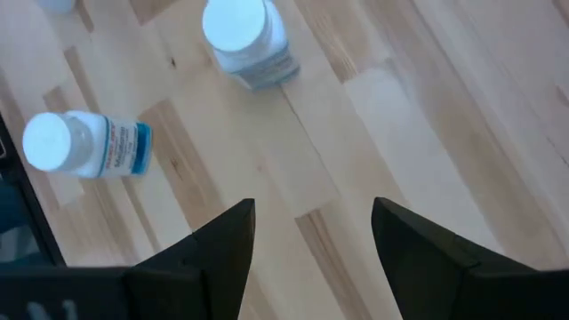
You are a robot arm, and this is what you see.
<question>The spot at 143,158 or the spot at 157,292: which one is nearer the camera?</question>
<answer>The spot at 157,292</answer>
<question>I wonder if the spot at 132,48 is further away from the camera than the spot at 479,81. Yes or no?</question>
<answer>Yes</answer>
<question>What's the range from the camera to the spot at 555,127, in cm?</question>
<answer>20.7 cm</answer>
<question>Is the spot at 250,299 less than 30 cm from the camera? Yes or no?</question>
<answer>Yes</answer>
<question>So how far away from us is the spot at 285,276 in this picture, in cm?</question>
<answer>24.5 cm</answer>
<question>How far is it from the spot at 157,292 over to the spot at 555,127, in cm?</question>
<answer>27.3 cm</answer>
